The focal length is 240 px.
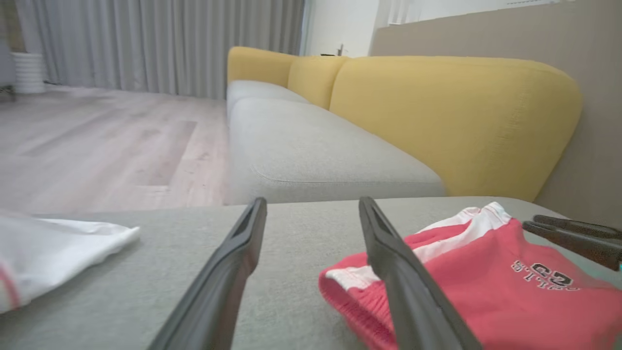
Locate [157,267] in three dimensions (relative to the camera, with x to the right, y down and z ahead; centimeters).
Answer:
(-12.9, 6.9, 19.6)

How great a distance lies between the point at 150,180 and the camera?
105.3 cm

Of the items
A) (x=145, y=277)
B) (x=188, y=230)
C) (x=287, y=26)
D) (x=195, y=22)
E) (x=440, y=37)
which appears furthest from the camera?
(x=287, y=26)

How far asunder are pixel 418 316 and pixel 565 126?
884 mm

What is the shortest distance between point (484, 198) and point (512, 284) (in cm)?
37.8

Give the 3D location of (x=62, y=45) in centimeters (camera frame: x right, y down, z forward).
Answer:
(-276.9, -156.2, 244.9)

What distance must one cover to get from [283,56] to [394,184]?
238.3 centimetres

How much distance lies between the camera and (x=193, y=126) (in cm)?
188.0

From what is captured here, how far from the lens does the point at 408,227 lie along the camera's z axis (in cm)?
31.1

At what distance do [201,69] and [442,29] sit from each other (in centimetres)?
288.2

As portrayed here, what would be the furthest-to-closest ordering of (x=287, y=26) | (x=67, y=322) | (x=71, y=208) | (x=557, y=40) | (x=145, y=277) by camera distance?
(x=287, y=26)
(x=71, y=208)
(x=557, y=40)
(x=145, y=277)
(x=67, y=322)

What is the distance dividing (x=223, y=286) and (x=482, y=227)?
12.73 inches

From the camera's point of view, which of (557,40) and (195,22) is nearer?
(557,40)

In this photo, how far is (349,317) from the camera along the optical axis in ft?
0.465

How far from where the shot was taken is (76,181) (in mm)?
951

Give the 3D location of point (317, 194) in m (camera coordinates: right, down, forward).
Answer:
(0.014, 0.019, 0.514)

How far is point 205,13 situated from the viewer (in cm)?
277.1

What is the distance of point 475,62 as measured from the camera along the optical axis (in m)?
0.684

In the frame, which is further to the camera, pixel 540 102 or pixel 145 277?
pixel 540 102

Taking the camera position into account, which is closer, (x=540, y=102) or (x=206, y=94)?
(x=540, y=102)

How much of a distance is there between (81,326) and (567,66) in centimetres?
115.6

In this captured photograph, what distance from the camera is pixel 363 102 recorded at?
1171 millimetres

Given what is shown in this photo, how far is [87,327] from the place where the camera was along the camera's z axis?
142mm
